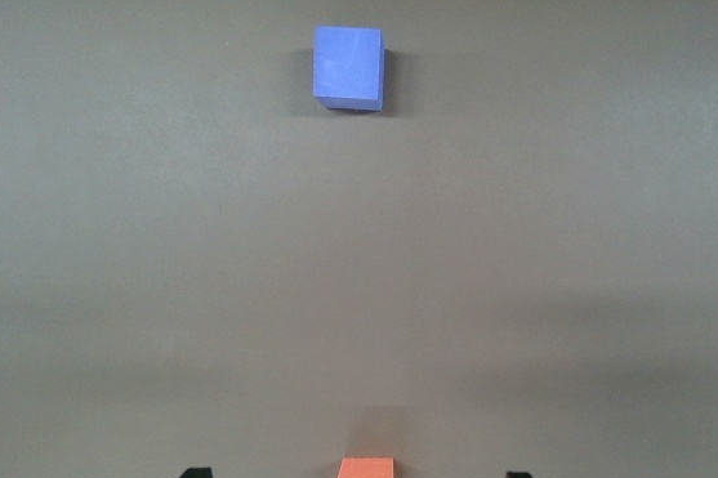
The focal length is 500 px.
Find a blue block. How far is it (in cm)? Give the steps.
Location: (348, 53)
Endpoints: (314, 67), (383, 70)
Apparent span = √((383 - 314)² + (70 - 67)²) = 69 px
Actual span ≈ 6.3 cm
Depth = focal length × actual span / apparent span = 500 × 6.3 / 69 = 45.7 cm
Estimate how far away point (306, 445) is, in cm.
59.0
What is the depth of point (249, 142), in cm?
51.7
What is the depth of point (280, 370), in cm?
57.0
